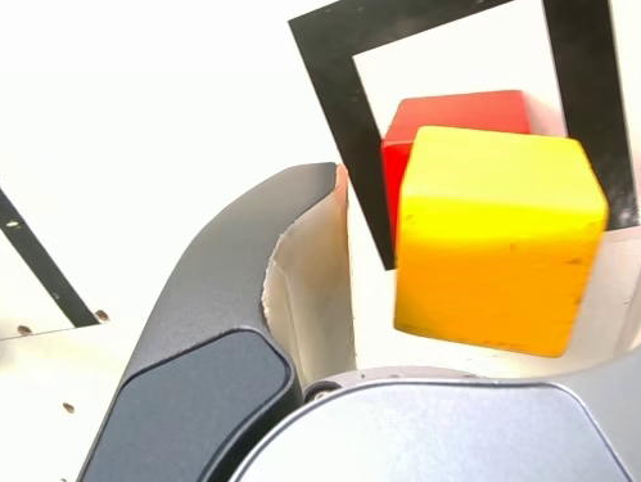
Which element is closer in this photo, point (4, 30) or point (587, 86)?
point (587, 86)

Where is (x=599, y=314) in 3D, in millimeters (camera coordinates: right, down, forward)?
(112, 29, 197)

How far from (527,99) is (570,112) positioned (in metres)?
0.015

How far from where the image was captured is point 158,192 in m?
0.223

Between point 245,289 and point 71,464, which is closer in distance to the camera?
point 245,289

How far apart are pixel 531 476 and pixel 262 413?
3.2cm

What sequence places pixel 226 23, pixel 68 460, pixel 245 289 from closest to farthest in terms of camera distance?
1. pixel 245 289
2. pixel 226 23
3. pixel 68 460

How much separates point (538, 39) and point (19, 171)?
0.753 ft

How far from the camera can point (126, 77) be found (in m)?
0.197

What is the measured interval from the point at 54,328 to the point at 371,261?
200 mm

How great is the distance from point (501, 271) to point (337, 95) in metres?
0.102

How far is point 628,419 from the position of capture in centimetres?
5.5

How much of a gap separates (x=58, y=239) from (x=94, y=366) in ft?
0.304

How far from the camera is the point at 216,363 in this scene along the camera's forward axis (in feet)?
0.232

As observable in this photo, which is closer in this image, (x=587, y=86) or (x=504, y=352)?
(x=587, y=86)

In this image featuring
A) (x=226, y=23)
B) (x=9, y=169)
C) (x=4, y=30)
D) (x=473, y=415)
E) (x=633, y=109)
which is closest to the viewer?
(x=473, y=415)

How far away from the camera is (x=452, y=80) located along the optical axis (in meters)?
0.164

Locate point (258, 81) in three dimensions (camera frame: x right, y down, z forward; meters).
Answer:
(-0.023, -0.059, 0.183)

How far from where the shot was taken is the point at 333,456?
0.056m

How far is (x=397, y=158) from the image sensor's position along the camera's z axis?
13.8 cm

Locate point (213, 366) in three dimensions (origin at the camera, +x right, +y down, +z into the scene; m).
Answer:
(-0.015, 0.017, 0.070)

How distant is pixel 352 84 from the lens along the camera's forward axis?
0.570 ft

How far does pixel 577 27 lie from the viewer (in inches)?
5.72
